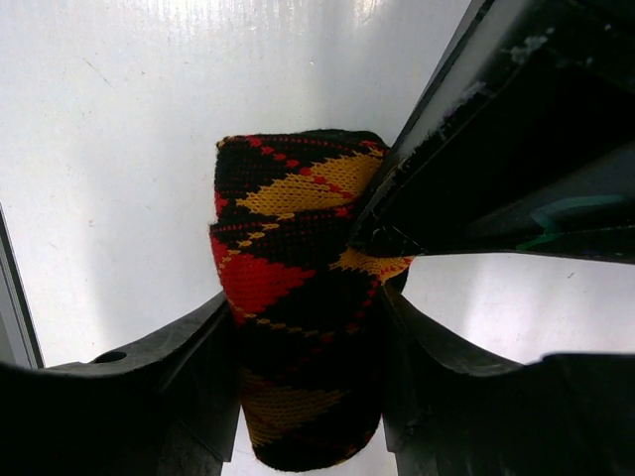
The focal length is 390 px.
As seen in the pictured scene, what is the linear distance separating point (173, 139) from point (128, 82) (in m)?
0.021

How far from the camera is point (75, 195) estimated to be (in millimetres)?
132

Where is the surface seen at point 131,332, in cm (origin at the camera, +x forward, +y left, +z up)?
(15.4, 7.7, -3.8)

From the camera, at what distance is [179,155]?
0.130 metres

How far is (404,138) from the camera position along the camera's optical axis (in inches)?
3.82

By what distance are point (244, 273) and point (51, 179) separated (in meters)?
0.083

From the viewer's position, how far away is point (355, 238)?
0.100 meters

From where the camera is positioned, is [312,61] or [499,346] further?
[499,346]

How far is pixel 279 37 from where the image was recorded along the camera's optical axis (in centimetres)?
12.0

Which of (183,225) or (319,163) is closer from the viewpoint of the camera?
(319,163)

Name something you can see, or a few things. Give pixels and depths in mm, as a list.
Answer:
- argyle sock (298, 297): 100 mm

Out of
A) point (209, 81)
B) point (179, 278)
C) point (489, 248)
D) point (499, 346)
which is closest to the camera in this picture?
point (489, 248)

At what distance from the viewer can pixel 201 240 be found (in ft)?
0.466

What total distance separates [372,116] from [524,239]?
65 millimetres

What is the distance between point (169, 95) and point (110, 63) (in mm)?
19

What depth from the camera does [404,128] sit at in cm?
10.5

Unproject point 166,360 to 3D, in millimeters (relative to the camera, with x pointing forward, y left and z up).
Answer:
(70, 29, -23)

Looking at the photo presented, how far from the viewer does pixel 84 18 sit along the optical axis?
4.47 inches
